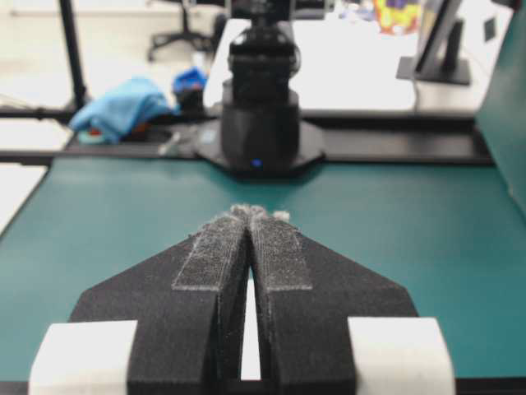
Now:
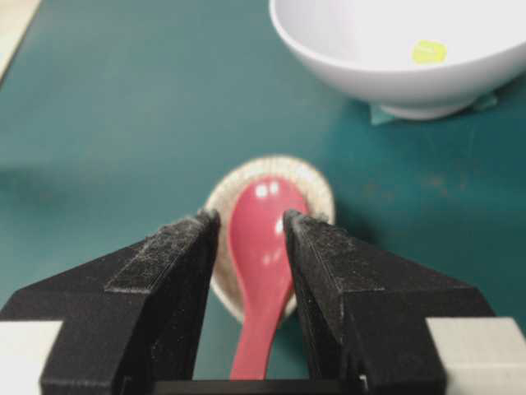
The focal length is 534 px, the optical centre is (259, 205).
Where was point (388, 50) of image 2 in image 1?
[256, 371]
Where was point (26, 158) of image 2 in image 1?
out of view
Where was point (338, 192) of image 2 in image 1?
out of view
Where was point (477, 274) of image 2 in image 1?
out of view
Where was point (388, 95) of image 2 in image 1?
out of view
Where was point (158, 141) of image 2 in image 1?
out of view
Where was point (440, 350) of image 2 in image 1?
on the gripper
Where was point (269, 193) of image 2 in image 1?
out of view
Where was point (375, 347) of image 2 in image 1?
on the gripper
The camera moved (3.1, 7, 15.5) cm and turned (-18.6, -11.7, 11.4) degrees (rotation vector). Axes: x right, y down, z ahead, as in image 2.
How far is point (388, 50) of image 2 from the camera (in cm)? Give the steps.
Same point in image 1: (256, 371)
Lens distortion: small
With the camera's turn undone = (256, 371) rotated by (18.6, 11.7, -11.4) degrees = (380, 181)
Disparity in y = 181 - 50 = 131 px
Pixels from centre = 181 - 205 = -24 px
Depth = (focal length * move down - pixels from centre * move ahead) / disparity = (534 * 7 - (-24) * 15.5) / 131 = (3738 - (-372)) / 131 = 4110 / 131 = 31.4 cm
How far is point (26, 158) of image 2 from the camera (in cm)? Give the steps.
Same point in image 1: out of view, so can't triangulate
Estimated depth: about 36.9 cm
